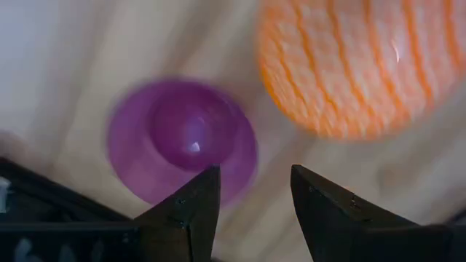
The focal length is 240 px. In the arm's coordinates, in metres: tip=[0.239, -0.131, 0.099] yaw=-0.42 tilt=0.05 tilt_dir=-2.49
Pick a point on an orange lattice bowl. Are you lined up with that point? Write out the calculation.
Orange lattice bowl: pixel (345, 87)
Going straight down, the gripper lands at: (249, 105)
Offset right in the image ≈ 0.063 m
Offset up in the image ≈ 0.027 m
Image right, in the arm's axes = (cos(yaw), sin(yaw)) = (cos(-0.42), sin(-0.42)) = (0.913, -0.408)
Image up, in the arm's axes = (-sin(yaw), cos(yaw)) = (0.408, 0.913)
Move = offset right × image right + offset up × image up = 0.063 × (0.913, -0.408) + 0.027 × (0.408, 0.913) = (0.069, -0.001) m
Target = tip + move = (0.239, -0.131) + (0.069, -0.001) = (0.308, -0.132) m
Distance to move = √(0.069² + (-0.001)²) = 0.069 m
Lined up (within 0.02 m)? 0.069 ≥ 0.02, so no
